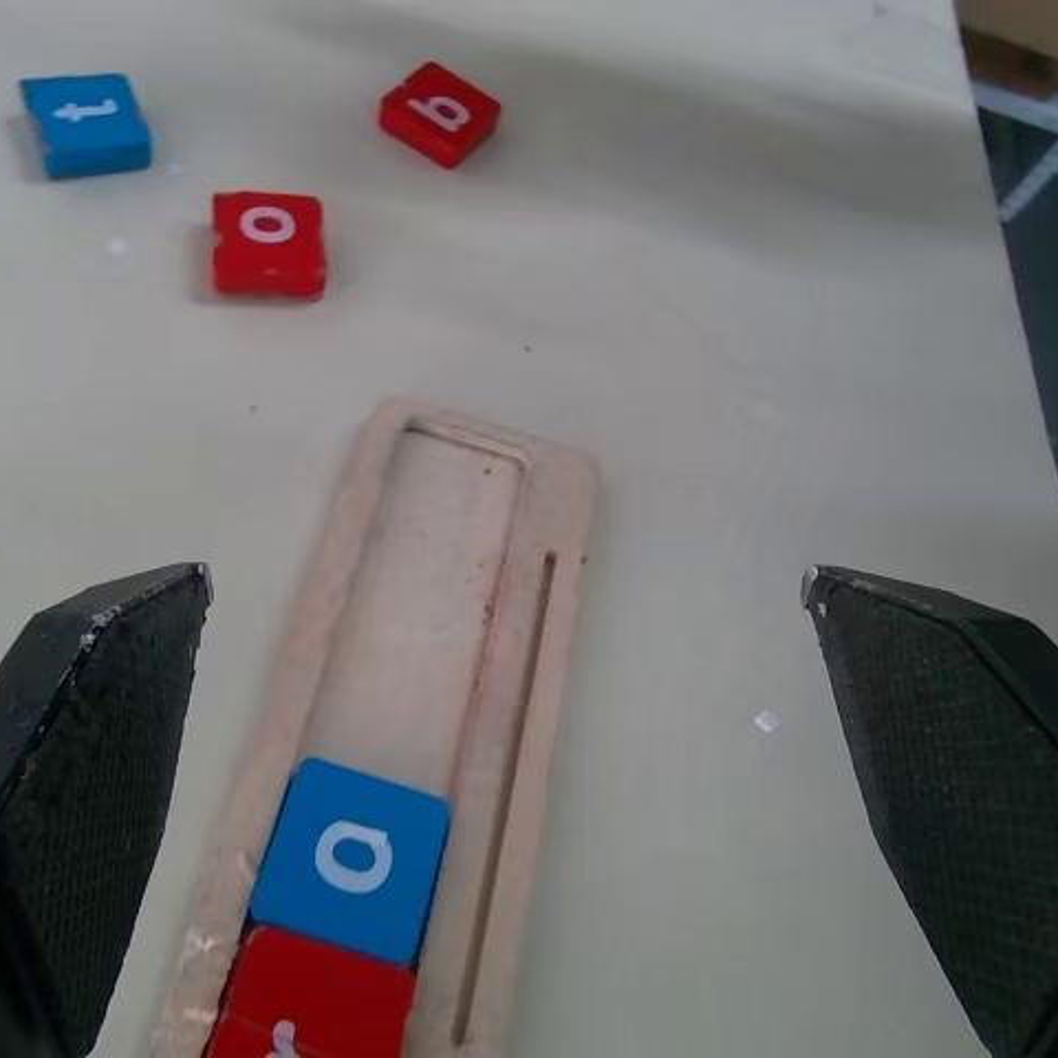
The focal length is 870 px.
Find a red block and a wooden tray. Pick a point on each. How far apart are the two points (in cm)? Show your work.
Red block: at (437, 111), depth ~ 27.4 cm
Wooden tray: at (422, 666), depth ~ 18.7 cm
Gap across the image ~ 16.3 cm
Depth gap = 27.4 - 18.7 = 8.7 cm
Total distance = sqrt(gap across the image**2 + depth gap**2) = sqrt(16.3**2 + 8.7**2) = 18.5 cm
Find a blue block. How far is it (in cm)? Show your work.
Pixel: (349, 871)
Edges: (329, 941), (377, 778)
Size in the image = sqrt((377 - 329)**2 + (941 - 778)**2) = 170 px
Real size ~ 3.0 cm
Distance from the camera = focal length * real size / size in the image = 870 * 3.0 / 170 = 15.4 cm
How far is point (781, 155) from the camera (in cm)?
31.2
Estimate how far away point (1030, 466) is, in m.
0.259
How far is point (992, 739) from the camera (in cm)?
7.0
